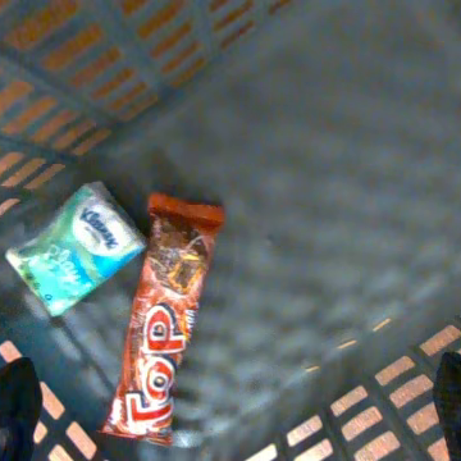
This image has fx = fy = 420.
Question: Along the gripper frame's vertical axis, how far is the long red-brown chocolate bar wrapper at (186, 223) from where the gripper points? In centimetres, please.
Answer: 4.1 cm down

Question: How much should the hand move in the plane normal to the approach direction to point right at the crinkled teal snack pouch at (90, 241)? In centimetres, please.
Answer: 9.2 cm left, then 4.5 cm down

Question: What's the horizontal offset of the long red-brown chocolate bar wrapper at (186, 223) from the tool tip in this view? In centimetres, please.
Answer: 3.5 cm left

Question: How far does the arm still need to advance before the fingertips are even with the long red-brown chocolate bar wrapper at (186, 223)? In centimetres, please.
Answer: 17.2 cm

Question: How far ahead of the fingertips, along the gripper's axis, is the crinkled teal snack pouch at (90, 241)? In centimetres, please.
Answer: 15.4 cm

